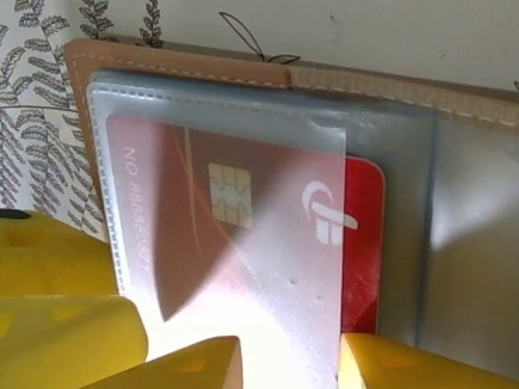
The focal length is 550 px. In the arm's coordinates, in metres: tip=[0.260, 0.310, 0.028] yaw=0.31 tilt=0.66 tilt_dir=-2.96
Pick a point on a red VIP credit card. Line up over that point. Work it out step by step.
Red VIP credit card: at (250, 240)
Spot straight below the gripper: (314, 342)
Gap right in the picture ≈ -0.012 m
Gap up in the picture ≈ 0.018 m
Picture right, in the arm's axes = (cos(yaw), sin(yaw)) = (cos(0.31), sin(0.31)) = (0.952, 0.305)
Picture up, in the arm's axes = (-sin(yaw), cos(yaw)) = (-0.305, 0.952)
Move = gap right × picture right + gap up × picture up = -0.012 × (0.952, 0.305) + 0.018 × (-0.305, 0.952) = (-0.017, 0.013) m
Target = tip + move = (0.260, 0.310) + (-0.017, 0.013) = (0.243, 0.323) m
Distance to move = √((-0.017)² + 0.013²) = 0.021 m
Lined up to begin with (within 0.02 m)? 0.021 ≥ 0.02, so no
